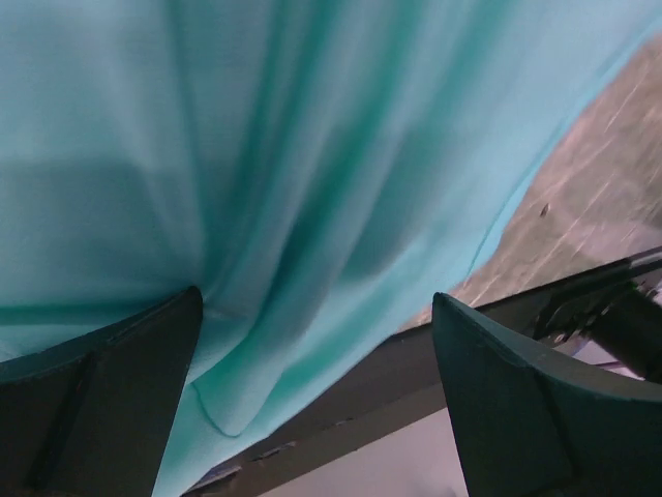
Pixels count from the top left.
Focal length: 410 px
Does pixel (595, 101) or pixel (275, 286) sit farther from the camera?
Pixel (595, 101).
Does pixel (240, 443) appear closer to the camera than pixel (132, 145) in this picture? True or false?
False.
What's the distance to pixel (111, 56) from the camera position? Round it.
4 inches.
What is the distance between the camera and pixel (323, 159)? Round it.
5 inches.
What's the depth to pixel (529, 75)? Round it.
7 inches.
